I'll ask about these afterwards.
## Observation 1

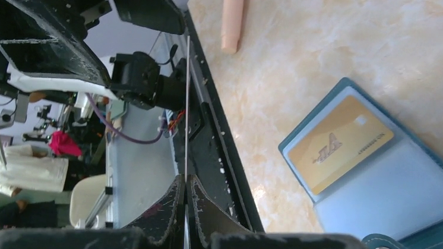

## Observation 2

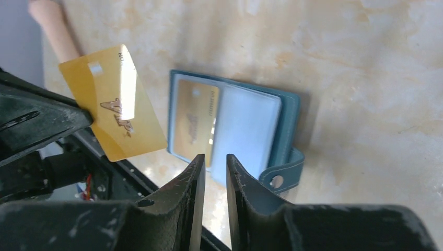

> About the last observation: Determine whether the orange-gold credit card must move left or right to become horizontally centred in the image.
right
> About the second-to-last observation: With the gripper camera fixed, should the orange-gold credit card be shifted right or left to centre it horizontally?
left
